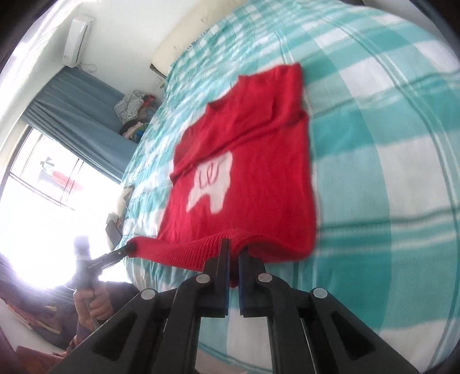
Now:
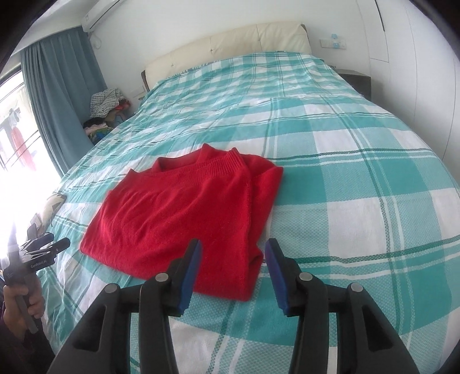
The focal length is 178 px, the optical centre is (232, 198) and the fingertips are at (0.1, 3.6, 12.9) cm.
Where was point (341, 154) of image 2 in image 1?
[338, 43]
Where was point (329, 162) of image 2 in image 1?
[332, 51]
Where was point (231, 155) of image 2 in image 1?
[262, 73]
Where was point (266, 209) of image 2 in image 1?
[298, 88]
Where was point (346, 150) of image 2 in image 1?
[340, 39]
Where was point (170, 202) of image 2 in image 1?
[232, 121]
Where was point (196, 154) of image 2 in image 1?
[236, 85]
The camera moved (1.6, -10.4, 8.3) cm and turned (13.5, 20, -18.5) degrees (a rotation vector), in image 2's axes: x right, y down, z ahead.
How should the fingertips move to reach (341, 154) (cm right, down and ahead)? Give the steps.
Same point in image 1: (338, 43)
Lens distortion: too large to triangulate
Depth ≈ 24.3 cm
Right of the camera ≈ 17.6 cm
Down from the camera ≈ -7.0 cm
From the fingertips = (right, down, depth) - fingertips = (17.6, -7.0, 24.3) - (0.1, 3.6, 12.9) = (17.5, -10.6, 11.4) cm
Would closing now pinch that exact spot? no
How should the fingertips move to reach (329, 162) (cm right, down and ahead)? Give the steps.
Same point in image 1: (332, 51)
Lens distortion: too large to triangulate
Depth ≈ 24.3 cm
Right of the camera ≈ 15.1 cm
Down from the camera ≈ -5.4 cm
From the fingertips = (right, down, depth) - fingertips = (15.1, -5.4, 24.3) - (0.1, 3.6, 12.9) = (15.0, -9.0, 11.4) cm
Would closing now pinch that exact spot? no
